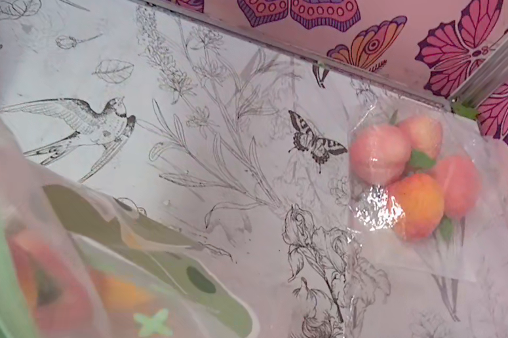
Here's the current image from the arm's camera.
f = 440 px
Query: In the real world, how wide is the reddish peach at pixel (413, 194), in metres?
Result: Around 0.056 m
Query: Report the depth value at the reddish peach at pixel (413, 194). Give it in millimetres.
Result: Around 507 mm
